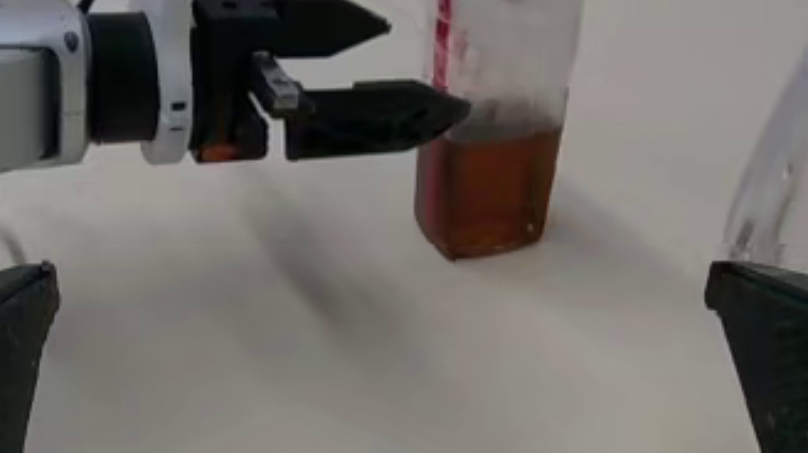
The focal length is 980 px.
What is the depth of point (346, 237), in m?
0.442
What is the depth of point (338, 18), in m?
0.391
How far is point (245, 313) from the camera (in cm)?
40.4
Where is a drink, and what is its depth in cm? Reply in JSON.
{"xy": [481, 203], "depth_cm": 41.0}
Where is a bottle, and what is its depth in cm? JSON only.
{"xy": [508, 6], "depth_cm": 36.1}
